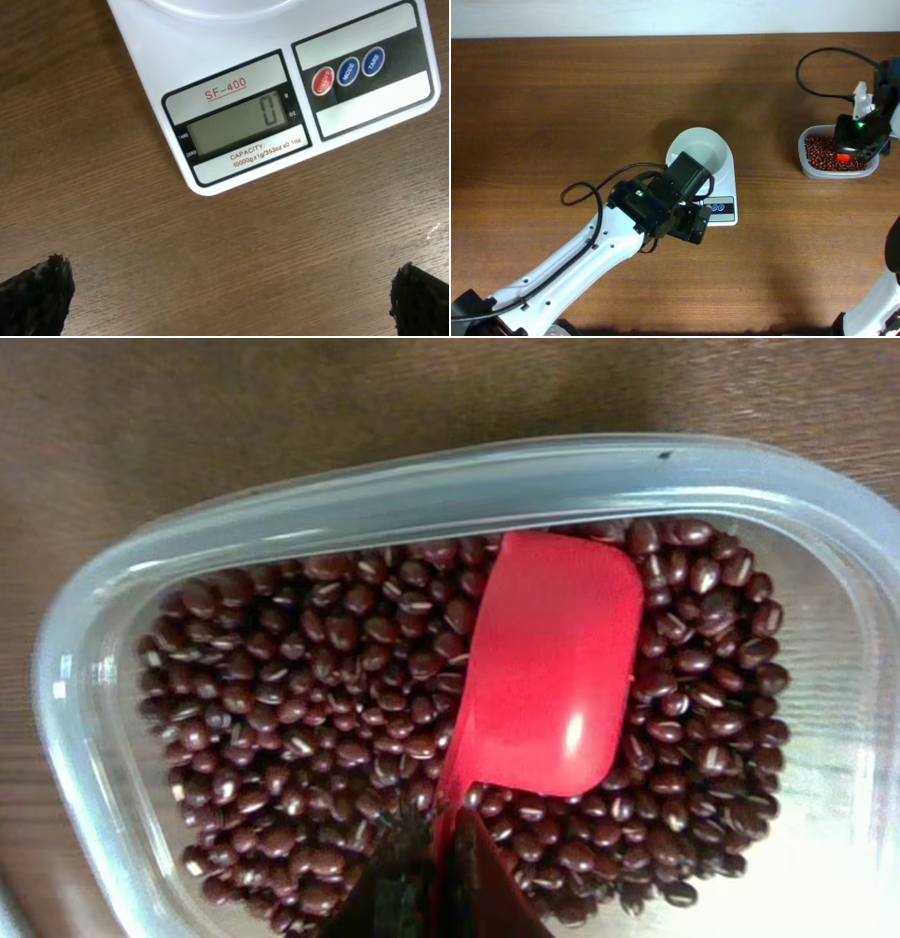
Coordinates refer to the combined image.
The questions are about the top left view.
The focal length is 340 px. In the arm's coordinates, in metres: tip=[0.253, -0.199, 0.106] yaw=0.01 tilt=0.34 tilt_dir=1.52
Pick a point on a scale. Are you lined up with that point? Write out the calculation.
Scale: at (259, 76)
Spot straight below the gripper: (232, 194)
Offset right in the image ≈ 0.014 m
Offset up in the image ≈ 0.069 m
Image right, in the arm's axes = (cos(yaw), sin(yaw)) = (cos(0.01), sin(0.01)) = (1.000, 0.010)
Image up, in the arm's axes = (-sin(yaw), cos(yaw)) = (-0.010, 1.000)
Move = offset right × image right + offset up × image up = 0.014 × (1.000, 0.010) + 0.069 × (-0.010, 1.000) = (0.013, 0.069) m
New position = tip + move = (0.253, -0.199) + (0.013, 0.069) = (0.266, -0.130) m
Distance to move = √(0.013² + 0.069²) = 0.070 m
Lined up (within 0.02 m)? 0.070 ≥ 0.02, so no
